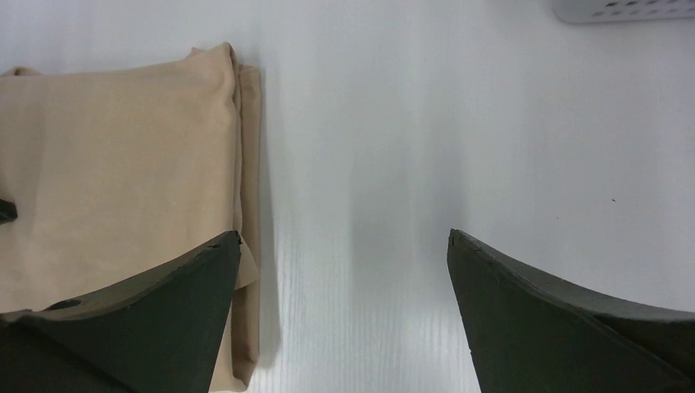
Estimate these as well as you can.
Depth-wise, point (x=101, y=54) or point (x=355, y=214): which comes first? Point (x=355, y=214)
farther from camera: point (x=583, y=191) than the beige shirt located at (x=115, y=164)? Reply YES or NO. NO
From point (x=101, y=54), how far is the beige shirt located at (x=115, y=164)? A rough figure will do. 9 cm
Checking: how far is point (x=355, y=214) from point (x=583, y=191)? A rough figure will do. 15 cm
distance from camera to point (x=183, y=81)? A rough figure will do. 27 cm
